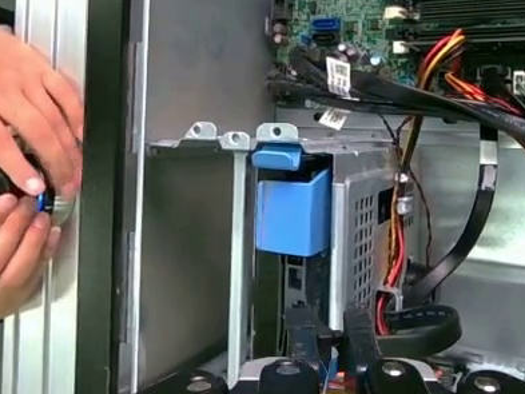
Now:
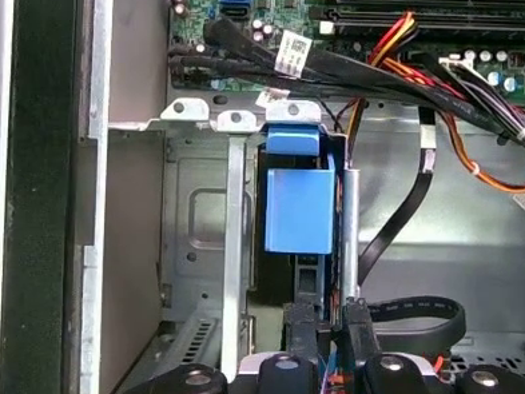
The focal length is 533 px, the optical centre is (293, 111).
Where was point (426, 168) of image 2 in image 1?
[486, 185]
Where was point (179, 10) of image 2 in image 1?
[277, 39]
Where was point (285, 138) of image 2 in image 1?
[266, 155]
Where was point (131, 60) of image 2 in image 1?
[222, 87]
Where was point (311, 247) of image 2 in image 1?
[293, 249]
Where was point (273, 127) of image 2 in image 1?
[265, 146]
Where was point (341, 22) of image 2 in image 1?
[417, 40]
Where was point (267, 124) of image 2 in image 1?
[260, 143]
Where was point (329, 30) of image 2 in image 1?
[401, 49]
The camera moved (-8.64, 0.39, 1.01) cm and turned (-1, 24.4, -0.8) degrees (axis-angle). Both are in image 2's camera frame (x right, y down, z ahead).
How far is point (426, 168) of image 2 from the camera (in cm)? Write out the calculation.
Match in image 1: (486, 185)
Lens distortion: small
With the camera's turn undone = (486, 185) rotated by (1, -24.4, 0.8) degrees = (250, 172)
Disparity in x = 250 − 426 = -176 px
Pixels from centre = 250 − 293 = -43 px
Depth = (focal length × move right − pixels from centre × move ahead) ÷ disparity = (533 × (-8.64) − (-43) × 1.01) ÷ (-176) = (-4605.12 − (-43.43)) ÷ (-176) = -4561.69 ÷ (-176) = 25.9 cm
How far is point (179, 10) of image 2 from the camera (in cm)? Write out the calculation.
Match in image 1: (277, 39)
Lens distortion: small
With the camera's turn undone = (277, 39) rotated by (1, -24.4, 0.8) degrees = (33, 19)
Disparity in x = 33 − 179 = -146 px
Pixels from centre = 33 − 293 = -260 px
Depth = (focal length × move right − pixels from centre × move ahead) ÷ disparity = (533 × (-8.64) − (-260) × 1.01) ÷ (-146) = (-4605.12 − (-262.6)) ÷ (-146) = -4342.52 ÷ (-146) = 29.7 cm
